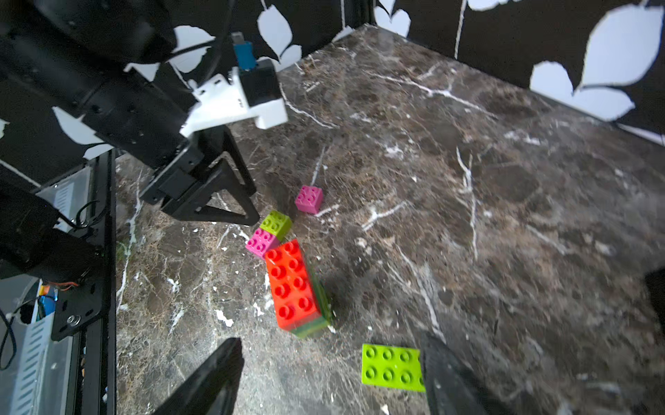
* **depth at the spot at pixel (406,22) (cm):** 56.5
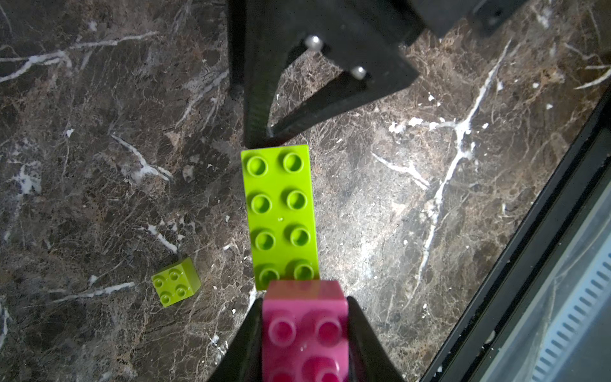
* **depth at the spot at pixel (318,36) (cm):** 6.3
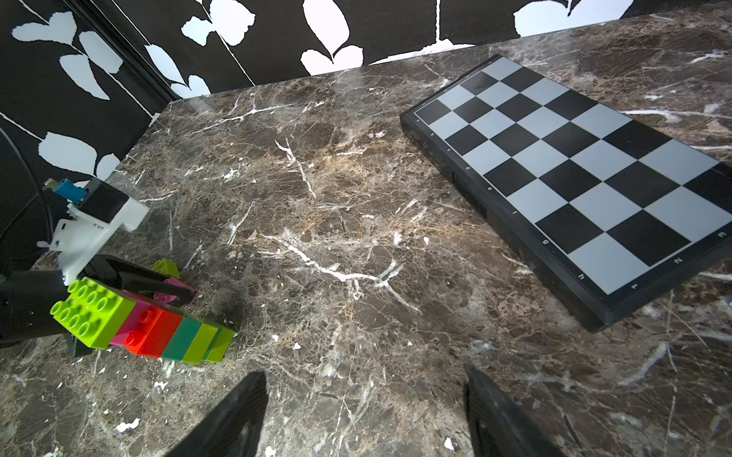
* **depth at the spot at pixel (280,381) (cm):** 24.4
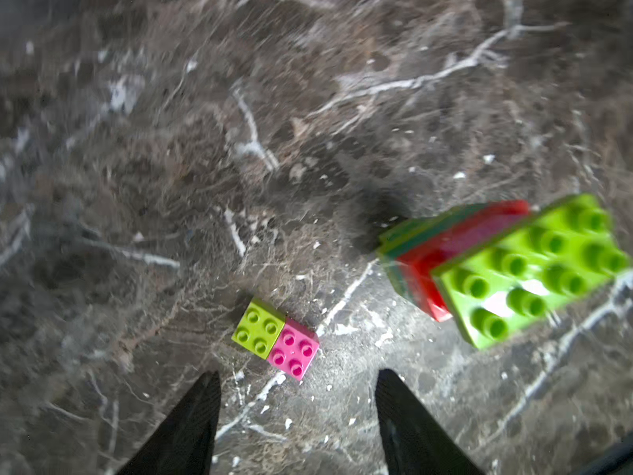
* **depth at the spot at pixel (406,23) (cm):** 22.8
